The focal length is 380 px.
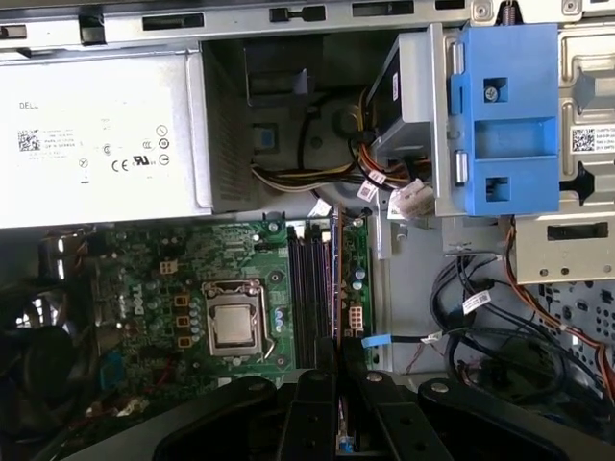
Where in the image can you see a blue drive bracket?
[504,115]

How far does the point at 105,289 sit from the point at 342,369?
0.891 ft

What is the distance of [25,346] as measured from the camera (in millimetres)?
217

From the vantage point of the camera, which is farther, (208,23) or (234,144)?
(234,144)

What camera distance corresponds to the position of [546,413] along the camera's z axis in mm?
274

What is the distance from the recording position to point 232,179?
9.03 inches

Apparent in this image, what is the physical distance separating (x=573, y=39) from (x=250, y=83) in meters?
0.149

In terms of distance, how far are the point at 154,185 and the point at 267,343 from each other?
0.196 metres

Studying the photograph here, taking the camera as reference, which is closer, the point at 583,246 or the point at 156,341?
the point at 583,246

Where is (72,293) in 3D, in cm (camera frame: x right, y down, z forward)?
(-16.2, 4.1, 25.9)

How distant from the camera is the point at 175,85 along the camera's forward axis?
17.7 centimetres

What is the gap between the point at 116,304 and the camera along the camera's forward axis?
33.2cm

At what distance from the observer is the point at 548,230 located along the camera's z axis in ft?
0.582

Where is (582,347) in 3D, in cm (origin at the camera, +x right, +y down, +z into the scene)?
(20.6, 8.5, 28.2)

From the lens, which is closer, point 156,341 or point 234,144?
point 234,144

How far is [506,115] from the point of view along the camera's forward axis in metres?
0.164

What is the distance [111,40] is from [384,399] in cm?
18.0

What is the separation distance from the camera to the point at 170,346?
334 millimetres
